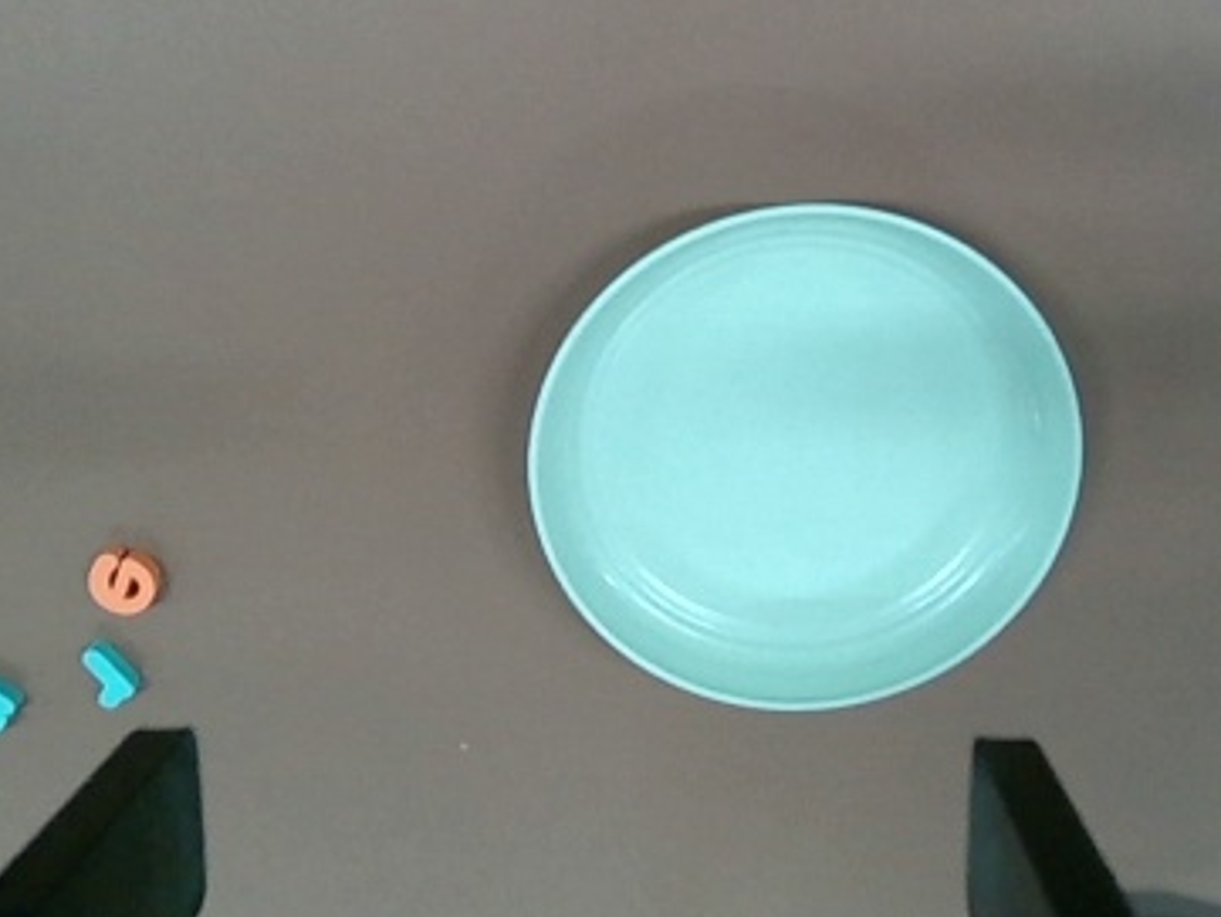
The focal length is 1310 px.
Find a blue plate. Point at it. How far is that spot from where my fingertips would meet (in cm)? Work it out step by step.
Where the fingertips would meet: at (598, 766), depth: about 16.4 cm
Blue plate: at (806, 444), depth: about 48.9 cm
Ahead = object depth - fingertip depth = 48.9 - 16.4 = 32.5 cm
Right of the fingertips: about 5.6 cm
Down from the fingertips: about -0.2 cm
Straight-line distance = sqrt(ahead^2 + right^2 + down^2) = sqrt(32.5^2 + 5.6^2 + (-0.2)^2) = 33.0 cm
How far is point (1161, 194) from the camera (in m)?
0.467
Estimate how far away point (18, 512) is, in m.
0.502
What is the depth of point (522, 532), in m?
0.505
